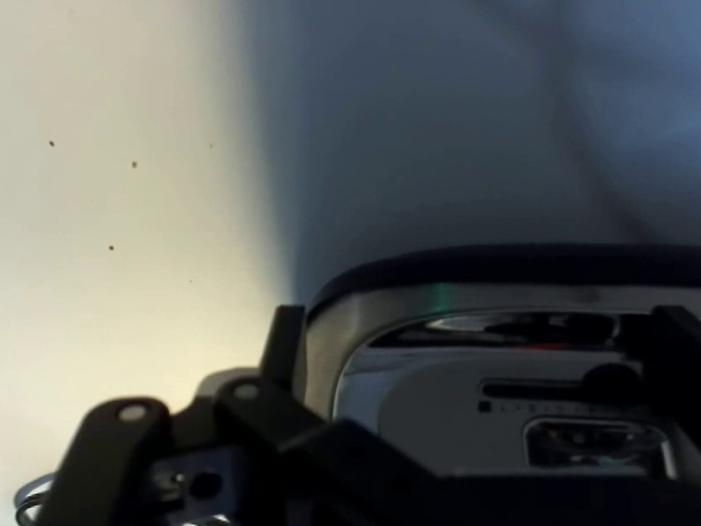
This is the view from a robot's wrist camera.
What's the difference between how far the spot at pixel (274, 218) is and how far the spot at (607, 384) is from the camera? Just about 4.2 cm.
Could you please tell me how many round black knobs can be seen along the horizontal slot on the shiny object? There is one round black knob.
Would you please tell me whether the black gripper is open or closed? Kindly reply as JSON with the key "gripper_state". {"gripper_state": "open"}
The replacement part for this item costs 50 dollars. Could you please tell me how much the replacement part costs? The replacement part costs 50 dollars.
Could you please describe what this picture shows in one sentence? A black gripper is positioned around a shiny silver object with dark edging, a slot and a knob, beside a pale surface with a few dark specks.
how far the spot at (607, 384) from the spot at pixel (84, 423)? They're about 12.3 cm apart.
